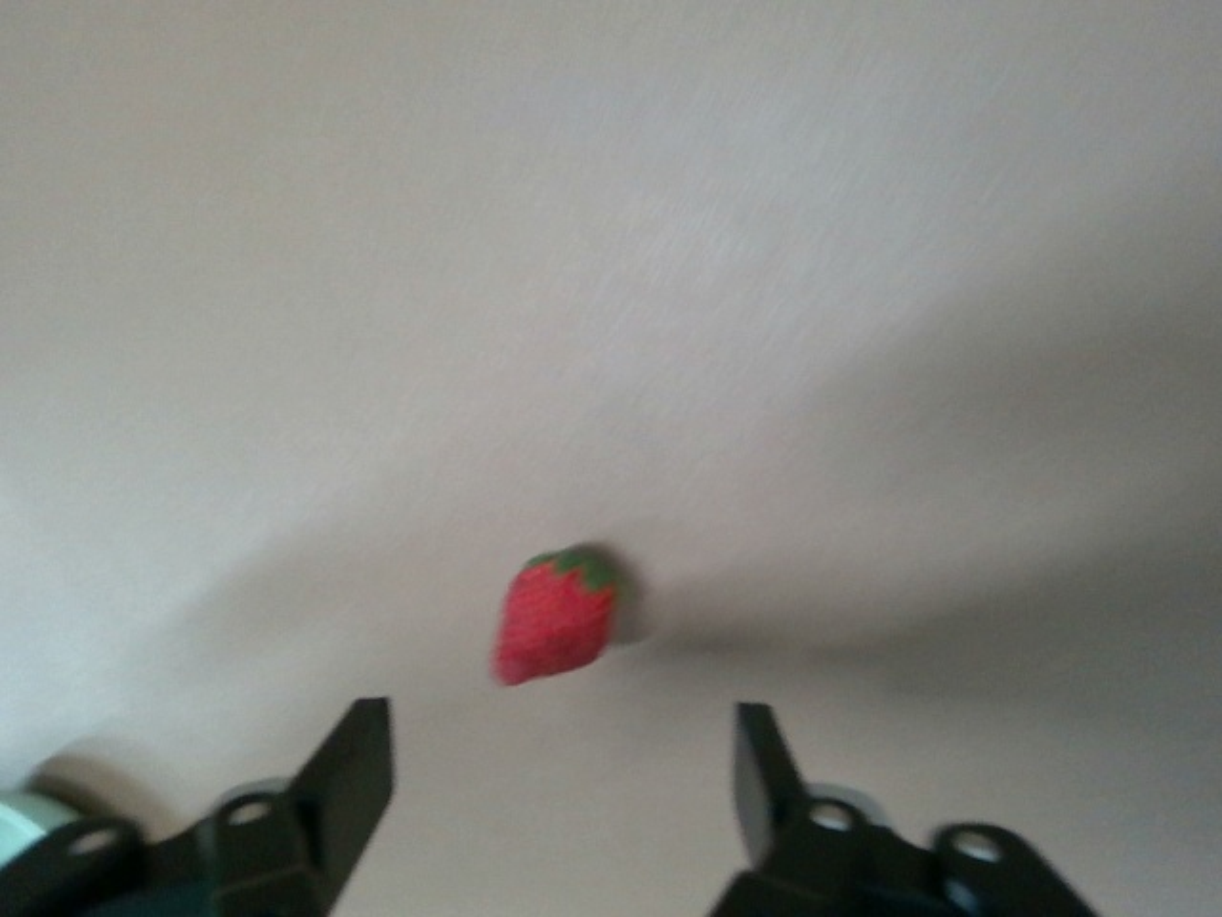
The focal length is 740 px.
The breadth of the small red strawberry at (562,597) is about 1.2 inches.
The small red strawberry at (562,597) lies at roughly 7.8 inches from the camera.
